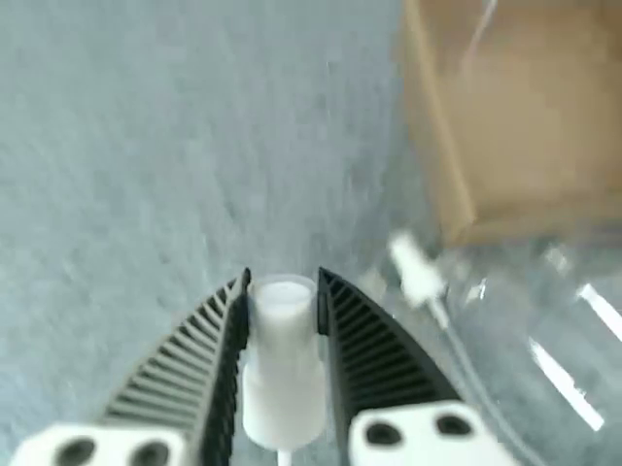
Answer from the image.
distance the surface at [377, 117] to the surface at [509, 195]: 4.7in
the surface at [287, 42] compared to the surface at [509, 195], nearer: the surface at [509, 195]
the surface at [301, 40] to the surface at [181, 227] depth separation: 2.6in
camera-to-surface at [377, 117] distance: 14.3in
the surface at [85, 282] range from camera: 12.7in
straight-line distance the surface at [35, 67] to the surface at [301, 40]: 9.7in
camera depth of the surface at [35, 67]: 15.8in
